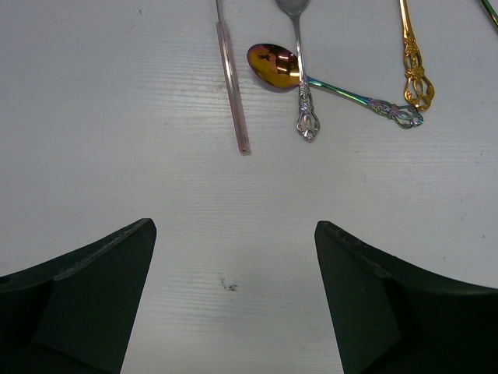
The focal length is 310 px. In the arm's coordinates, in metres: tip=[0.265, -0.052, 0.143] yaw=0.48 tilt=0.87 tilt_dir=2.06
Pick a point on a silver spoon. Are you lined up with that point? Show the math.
Silver spoon: pixel (308, 122)
Where the gripper would land, going straight down: (242, 209)
Error right in the picture ≈ 0.058 m
Error up in the picture ≈ 0.077 m
Picture right, in the arm's axes = (cos(yaw), sin(yaw)) = (cos(0.48), sin(0.48)) = (0.887, 0.462)
Picture up, in the arm's axes = (-sin(yaw), cos(yaw)) = (-0.462, 0.887)
Move = error right × picture right + error up × picture up = 0.058 × (0.887, 0.462) + 0.077 × (-0.462, 0.887) = (0.016, 0.095) m
New position = tip + move = (0.265, -0.052) + (0.016, 0.095) = (0.281, 0.043) m
Length of the move = √(0.016² + 0.095²) = 0.096 m
Lined up (within 0.02 m)? 0.096 ≥ 0.02, so no
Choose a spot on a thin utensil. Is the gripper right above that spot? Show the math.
Thin utensil: pixel (274, 62)
Where the gripper would land, going straight down: (242, 209)
Error right in the picture ≈ 0.027 m
Error up in the picture ≈ 0.123 m
Picture right, in the arm's axes = (cos(yaw), sin(yaw)) = (cos(0.48), sin(0.48)) = (0.887, 0.462)
Picture up, in the arm's axes = (-sin(yaw), cos(yaw)) = (-0.462, 0.887)
Move = error right × picture right + error up × picture up = 0.027 × (0.887, 0.462) + 0.123 × (-0.462, 0.887) = (-0.033, 0.122) m
New position = tip + move = (0.265, -0.052) + (-0.033, 0.122) = (0.232, 0.070) m
Length of the move = √((-0.033)² + 0.122²) = 0.126 m
Lined up (within 0.02 m)? 0.126 ≥ 0.02, so no
